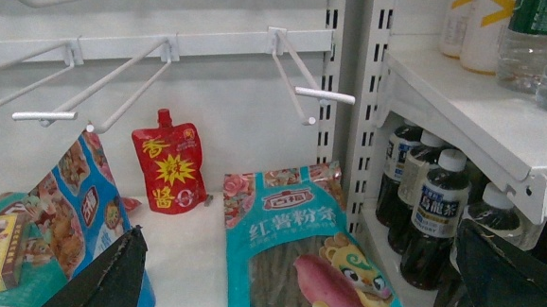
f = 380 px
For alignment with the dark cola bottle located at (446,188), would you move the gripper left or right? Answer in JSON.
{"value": "right"}

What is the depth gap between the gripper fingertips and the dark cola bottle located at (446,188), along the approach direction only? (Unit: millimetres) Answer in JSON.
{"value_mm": 304}

